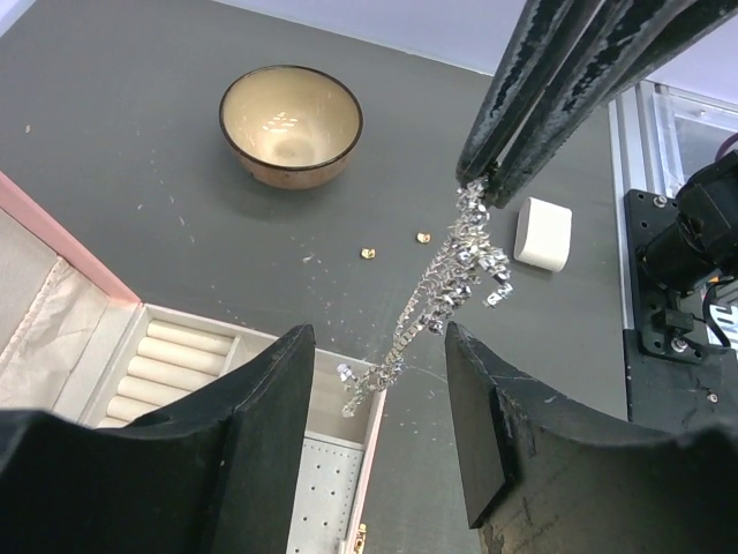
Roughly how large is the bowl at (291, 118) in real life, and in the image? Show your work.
True size ≈ 12.5 cm
Opposite edges: (221, 127), (361, 127)
Apparent size = 361 − 221 = 140 px
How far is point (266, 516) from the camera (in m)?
0.089
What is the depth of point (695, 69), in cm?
59.7
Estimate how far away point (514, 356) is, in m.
0.407
